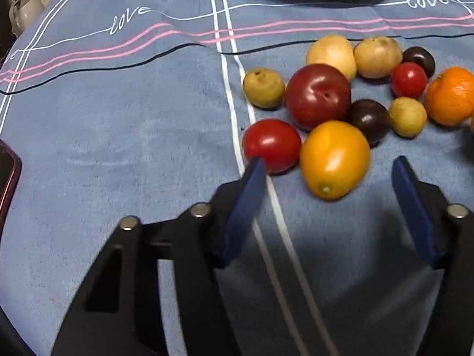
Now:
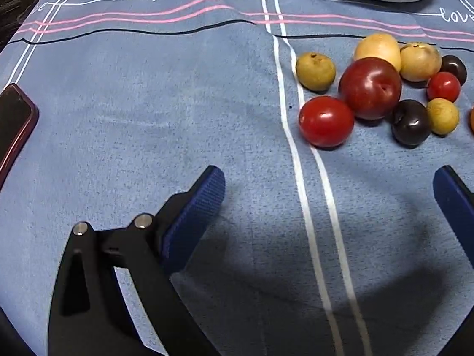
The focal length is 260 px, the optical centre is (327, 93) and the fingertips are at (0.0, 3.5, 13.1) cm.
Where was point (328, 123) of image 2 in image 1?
[270, 145]
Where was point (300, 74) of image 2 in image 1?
[248, 93]
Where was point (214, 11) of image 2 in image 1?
[164, 38]
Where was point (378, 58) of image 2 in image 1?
[321, 63]
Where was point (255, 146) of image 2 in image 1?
[205, 177]
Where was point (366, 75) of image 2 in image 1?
[306, 85]
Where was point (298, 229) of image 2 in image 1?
[255, 259]
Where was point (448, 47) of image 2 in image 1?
[415, 37]
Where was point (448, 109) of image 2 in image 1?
[411, 108]
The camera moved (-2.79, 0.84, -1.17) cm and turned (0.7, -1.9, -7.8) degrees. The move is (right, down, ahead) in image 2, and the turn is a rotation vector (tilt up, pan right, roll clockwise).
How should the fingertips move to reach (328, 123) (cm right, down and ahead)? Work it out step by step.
Match in image 1: (270, 145)
Lens distortion: small
Corrected for the turn = (270, 145) rotated by (-0.7, 1.9, 7.8) degrees = (272, 140)
Disparity in x = 272 − 328 = -56 px
Pixels from centre = 272 − 327 = -55 px
Depth = (focal length × move right − pixels from centre × move ahead) ÷ disparity = (260 × (-2.79) − (-55) × (-1.17)) ÷ (-56) = (-725.4 − 64.35) ÷ (-56) = -789.75 ÷ (-56) = 14.1 cm
Right of the camera = (x − centre x) × depth ÷ focal length = (328 − 327) × 14.1 ÷ 260 = 0.1 cm
Down from the camera = (y − centre y) × depth ÷ focal length = (123 − 93) × 14.1 ÷ 260 = 1.6 cm
Offset = (right, down, depth) − fingertips = (0.1, 1.6, 14.1) − (0.0, 3.5, 13.1) = (0.1, -1.9, 1.0) cm
Would closing now pinch that exact spot? maybe
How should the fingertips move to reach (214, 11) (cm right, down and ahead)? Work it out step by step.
Match in image 1: (164, 38)
Lens distortion: too large to triangulate
Depth by eye ≈ 20.7 cm
Right of the camera ≈ -10.1 cm
Down from the camera ≈ -7.2 cm
Offset = (right, down, depth) − fingertips = (-10.1, -7.2, 20.7) − (0.0, 3.5, 13.1) = (-10.1, -10.7, 7.6) cm
Would closing now pinch that exact spot? no
